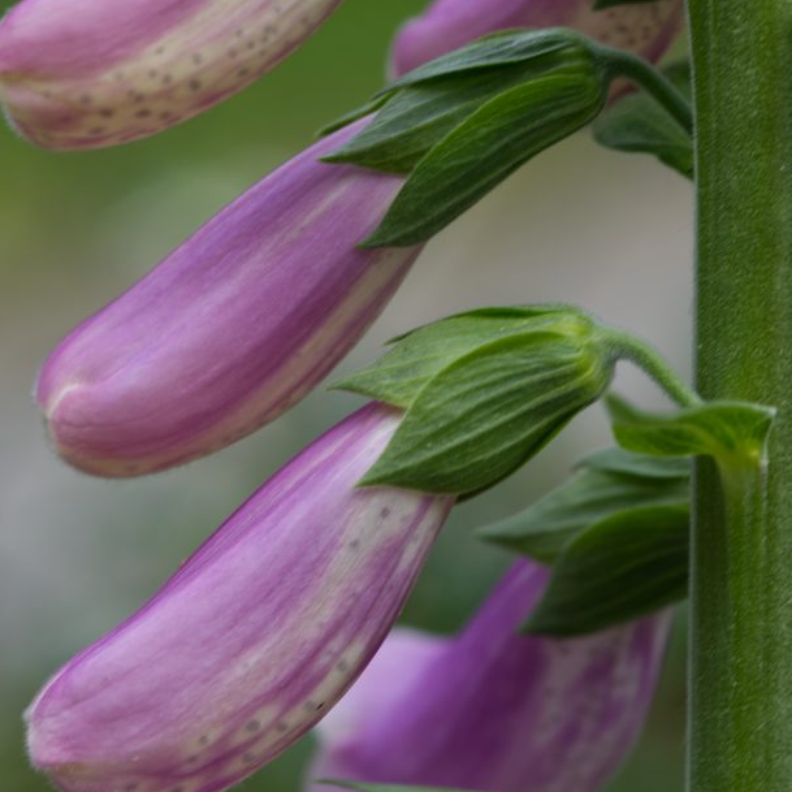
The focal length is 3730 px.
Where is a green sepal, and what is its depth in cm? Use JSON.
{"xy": [483, 396], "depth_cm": 29.2}
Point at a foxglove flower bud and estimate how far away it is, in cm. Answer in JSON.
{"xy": [241, 637], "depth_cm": 28.7}
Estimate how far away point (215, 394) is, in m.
0.297
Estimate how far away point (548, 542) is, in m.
0.334
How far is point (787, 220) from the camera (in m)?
0.291
